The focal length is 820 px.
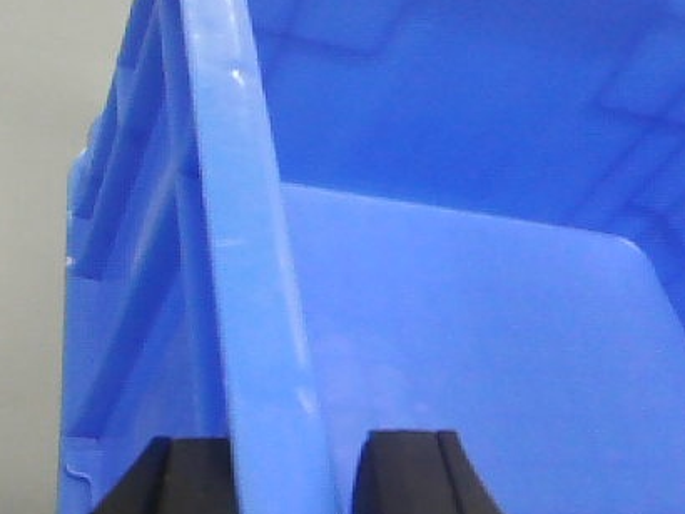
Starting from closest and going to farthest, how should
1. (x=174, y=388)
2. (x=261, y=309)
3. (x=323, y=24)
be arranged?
(x=261, y=309)
(x=174, y=388)
(x=323, y=24)

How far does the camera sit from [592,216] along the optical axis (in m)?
0.454

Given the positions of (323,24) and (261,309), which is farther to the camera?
(323,24)

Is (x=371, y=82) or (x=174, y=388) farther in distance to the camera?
(x=371, y=82)

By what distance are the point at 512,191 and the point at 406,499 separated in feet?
1.111

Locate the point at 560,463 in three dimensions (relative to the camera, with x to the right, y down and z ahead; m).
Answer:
(0.094, 0.089, 0.366)

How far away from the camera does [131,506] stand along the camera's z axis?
0.318ft

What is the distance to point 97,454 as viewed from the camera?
26.5cm

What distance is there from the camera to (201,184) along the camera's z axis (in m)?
0.147

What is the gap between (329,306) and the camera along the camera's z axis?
37.2 centimetres

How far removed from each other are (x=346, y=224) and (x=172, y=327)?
185 mm

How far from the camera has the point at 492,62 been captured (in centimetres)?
34.6

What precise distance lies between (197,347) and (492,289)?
271 mm

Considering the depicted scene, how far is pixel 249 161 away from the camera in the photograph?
0.133 meters

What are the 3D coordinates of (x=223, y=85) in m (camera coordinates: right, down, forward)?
(-0.021, -0.030, 0.142)

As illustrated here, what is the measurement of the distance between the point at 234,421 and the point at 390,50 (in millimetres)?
242

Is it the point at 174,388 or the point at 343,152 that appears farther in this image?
the point at 343,152

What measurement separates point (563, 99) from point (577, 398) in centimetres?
13.7

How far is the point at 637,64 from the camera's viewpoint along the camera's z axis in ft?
1.183

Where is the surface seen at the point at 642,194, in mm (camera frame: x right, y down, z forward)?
(156, -33, 445)

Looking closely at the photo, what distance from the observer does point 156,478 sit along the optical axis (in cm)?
10.6

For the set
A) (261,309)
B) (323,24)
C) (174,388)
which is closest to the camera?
(261,309)

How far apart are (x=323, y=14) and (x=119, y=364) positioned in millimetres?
151
